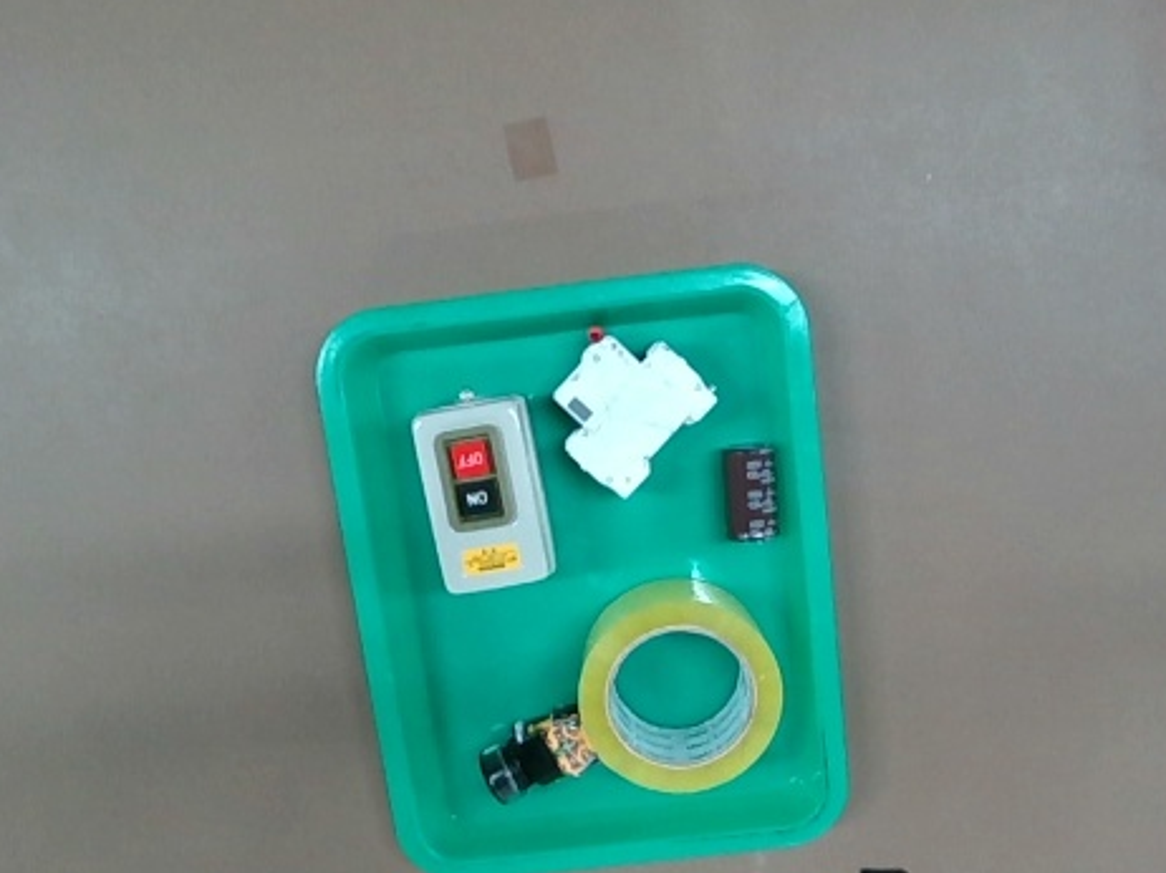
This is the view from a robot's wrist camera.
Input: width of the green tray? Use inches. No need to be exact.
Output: 10
